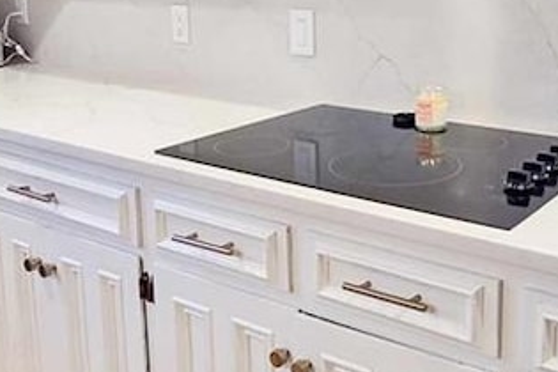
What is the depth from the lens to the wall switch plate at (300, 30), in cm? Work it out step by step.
Opposite edges: (302, 9), (301, 58)
True size across the line of sight ≈ 12.9 cm
Apparent size = √((302 - 301)² + (58 - 9)²) = 49 px
Focal length ≈ 810 px
Depth = focal length · true size / apparent size = 810 · 12.9 / 49 = 213.2 cm
